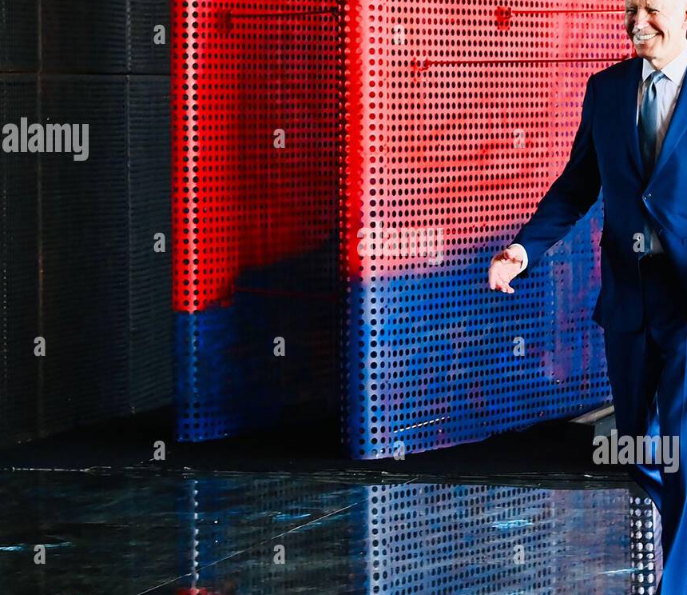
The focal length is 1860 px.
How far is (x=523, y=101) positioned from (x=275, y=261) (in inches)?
63.1

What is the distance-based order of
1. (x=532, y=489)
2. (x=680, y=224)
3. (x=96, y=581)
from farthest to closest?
(x=532, y=489) → (x=96, y=581) → (x=680, y=224)

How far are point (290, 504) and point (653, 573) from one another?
201cm

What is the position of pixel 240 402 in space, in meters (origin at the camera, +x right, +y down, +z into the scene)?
(-0.56, 0.57, 10.14)

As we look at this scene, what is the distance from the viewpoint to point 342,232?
9.23m

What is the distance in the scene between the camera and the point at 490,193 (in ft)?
32.3

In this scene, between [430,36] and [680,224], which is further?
[430,36]

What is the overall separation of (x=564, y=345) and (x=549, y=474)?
163 cm

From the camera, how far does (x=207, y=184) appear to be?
31.9 ft

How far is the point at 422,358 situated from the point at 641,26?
4.07m

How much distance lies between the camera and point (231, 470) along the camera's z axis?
9193 mm

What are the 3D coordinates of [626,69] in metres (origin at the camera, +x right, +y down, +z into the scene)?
(0.89, -0.71, 5.79)

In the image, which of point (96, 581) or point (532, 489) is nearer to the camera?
point (96, 581)

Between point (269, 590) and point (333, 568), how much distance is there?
0.42 meters

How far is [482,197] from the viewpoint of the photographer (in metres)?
9.80

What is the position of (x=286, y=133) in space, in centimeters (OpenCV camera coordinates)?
(-31, -88, 1008)

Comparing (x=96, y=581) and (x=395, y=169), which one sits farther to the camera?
(x=395, y=169)

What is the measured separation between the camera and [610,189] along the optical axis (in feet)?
18.9

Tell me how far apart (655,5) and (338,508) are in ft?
11.3

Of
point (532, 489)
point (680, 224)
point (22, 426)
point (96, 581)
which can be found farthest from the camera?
point (22, 426)

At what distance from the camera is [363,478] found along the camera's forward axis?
8.93 metres

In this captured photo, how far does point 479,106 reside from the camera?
32.0 ft

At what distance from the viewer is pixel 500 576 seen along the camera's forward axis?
23.1 feet
